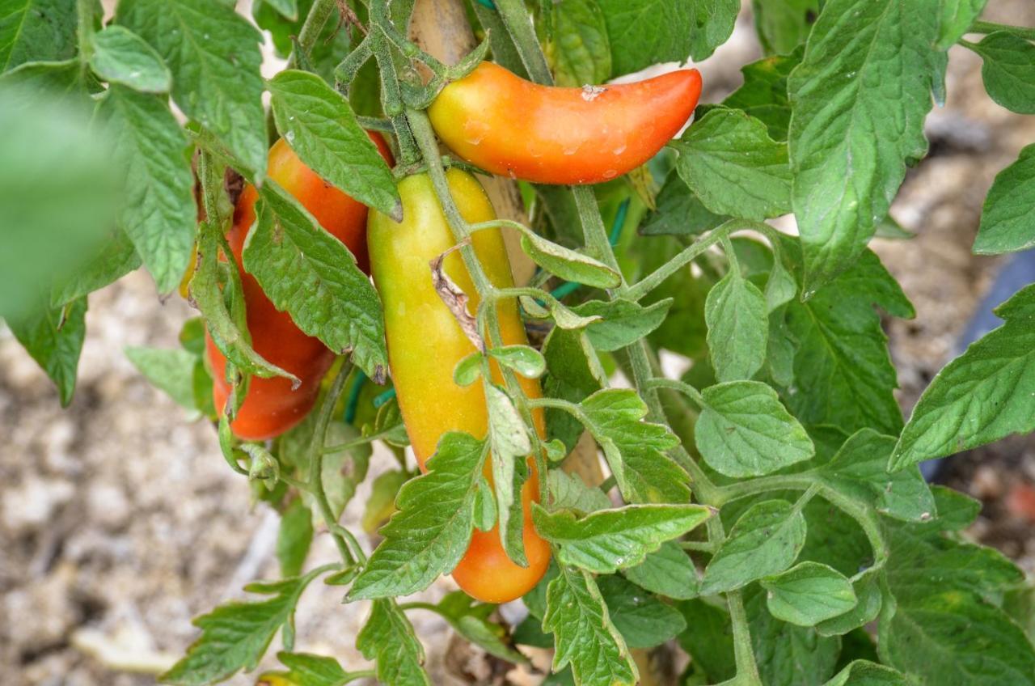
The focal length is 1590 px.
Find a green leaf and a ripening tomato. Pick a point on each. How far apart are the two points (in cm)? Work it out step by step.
Green leaf: at (154, 181), depth ≈ 40.1 cm
Ripening tomato: at (442, 351), depth ≈ 45.9 cm
Offset in the image plane ≈ 8.2 cm
Depth offset = 45.9 − 40.1 = 5.8 cm
Distance = √(offset in the image plane² + depth offset²) = √(8.2² + 5.8²) = 10.0 cm
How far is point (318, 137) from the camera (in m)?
0.43
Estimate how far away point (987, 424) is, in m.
0.44
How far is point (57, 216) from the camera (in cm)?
23.4
